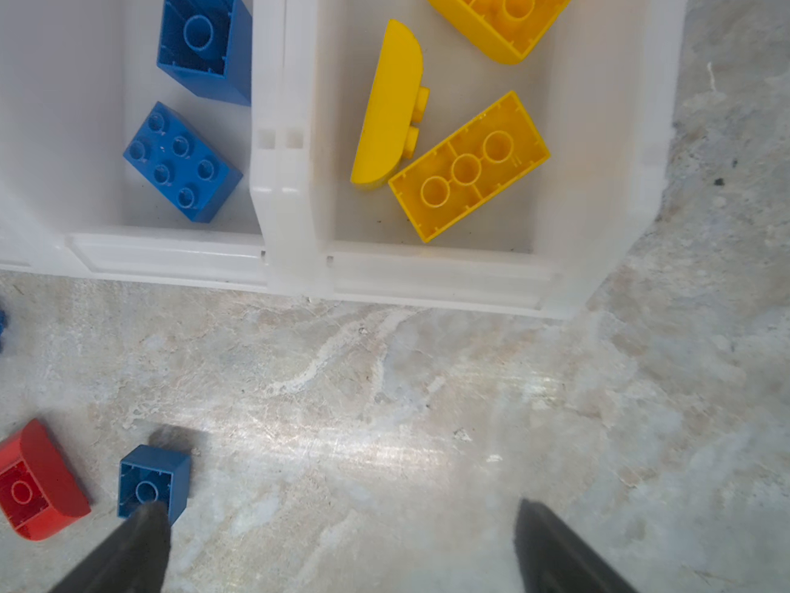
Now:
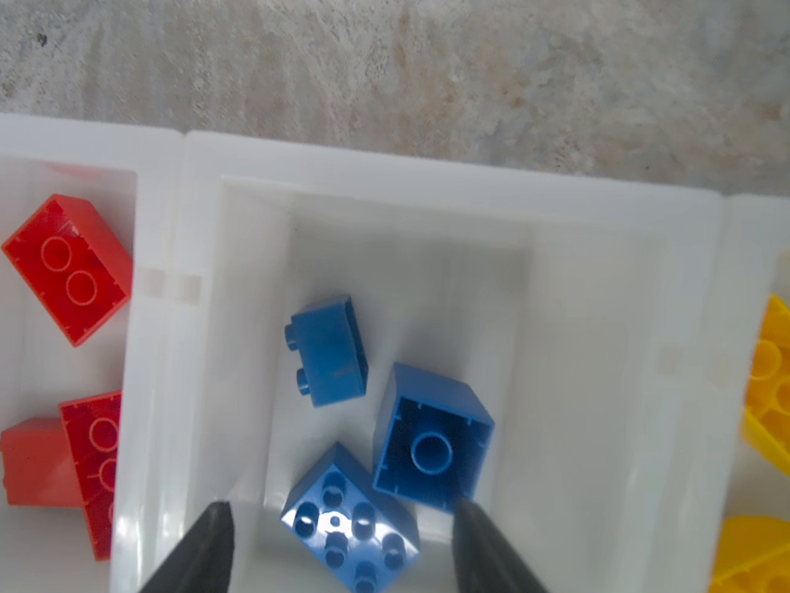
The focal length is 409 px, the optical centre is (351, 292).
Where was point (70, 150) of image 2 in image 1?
out of view
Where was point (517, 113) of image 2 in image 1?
out of view
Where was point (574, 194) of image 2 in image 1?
out of view
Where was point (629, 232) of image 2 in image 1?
out of view
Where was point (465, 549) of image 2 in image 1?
on the gripper
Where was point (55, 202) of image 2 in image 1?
out of view
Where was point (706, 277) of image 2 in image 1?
out of view
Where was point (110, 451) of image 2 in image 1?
out of view
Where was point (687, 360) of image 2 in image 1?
out of view
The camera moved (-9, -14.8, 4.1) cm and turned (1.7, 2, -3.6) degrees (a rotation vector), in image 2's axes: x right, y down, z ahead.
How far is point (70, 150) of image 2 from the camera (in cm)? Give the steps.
In image 1: out of view, so can't triangulate
Depth by eye ≈ 10.2 cm
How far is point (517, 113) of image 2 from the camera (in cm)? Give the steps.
In image 1: out of view, so can't triangulate
Depth by eye ≈ 16.5 cm
